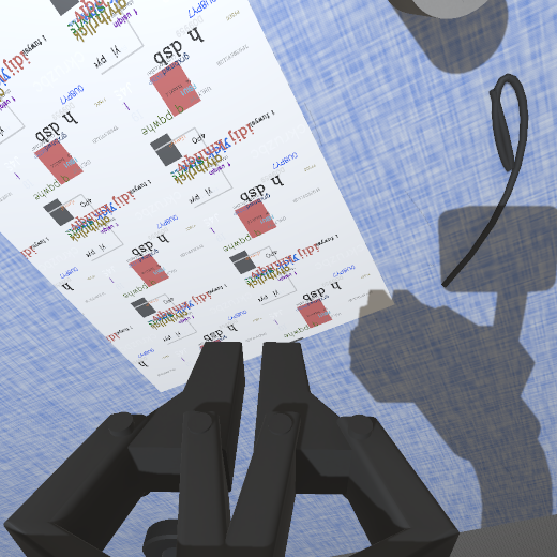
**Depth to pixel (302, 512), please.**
~46.4 cm

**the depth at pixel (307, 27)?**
~20.9 cm

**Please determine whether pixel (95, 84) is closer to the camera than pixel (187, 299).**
yep

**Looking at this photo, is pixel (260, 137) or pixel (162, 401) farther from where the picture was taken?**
pixel (162, 401)

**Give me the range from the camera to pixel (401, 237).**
~27.1 cm

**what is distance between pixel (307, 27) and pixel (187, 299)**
~18.7 cm

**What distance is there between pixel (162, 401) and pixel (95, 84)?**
~25.4 cm

